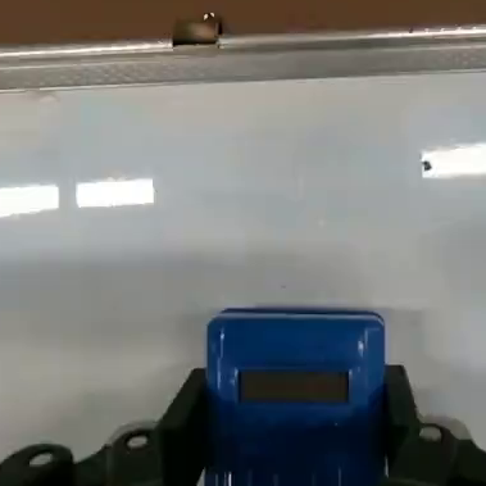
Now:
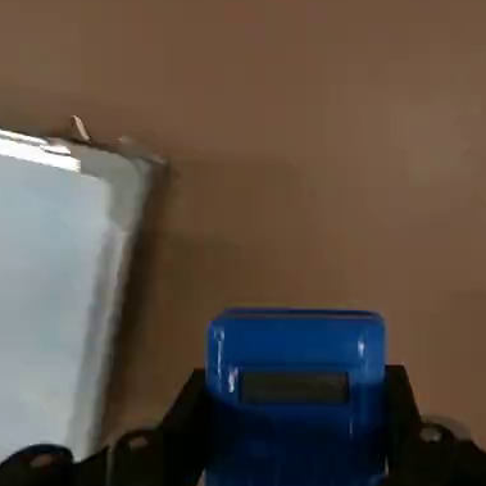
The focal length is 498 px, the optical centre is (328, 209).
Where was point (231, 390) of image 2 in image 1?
moved
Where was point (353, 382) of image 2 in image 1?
moved
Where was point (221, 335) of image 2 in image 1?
moved
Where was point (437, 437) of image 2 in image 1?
on the gripper
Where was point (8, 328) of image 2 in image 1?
out of view
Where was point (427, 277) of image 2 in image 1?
out of view
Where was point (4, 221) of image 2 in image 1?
out of view
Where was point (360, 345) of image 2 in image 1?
moved
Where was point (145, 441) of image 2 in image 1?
on the gripper
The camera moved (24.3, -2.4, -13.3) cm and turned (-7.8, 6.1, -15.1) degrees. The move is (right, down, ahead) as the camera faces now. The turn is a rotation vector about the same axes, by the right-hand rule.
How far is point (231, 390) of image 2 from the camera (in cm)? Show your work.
Match in image 1: it moved, so can't triangulate
Depth: about 13.1 cm
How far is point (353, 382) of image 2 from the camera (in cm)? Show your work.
Match in image 1: it moved, so can't triangulate
Depth: about 13.1 cm
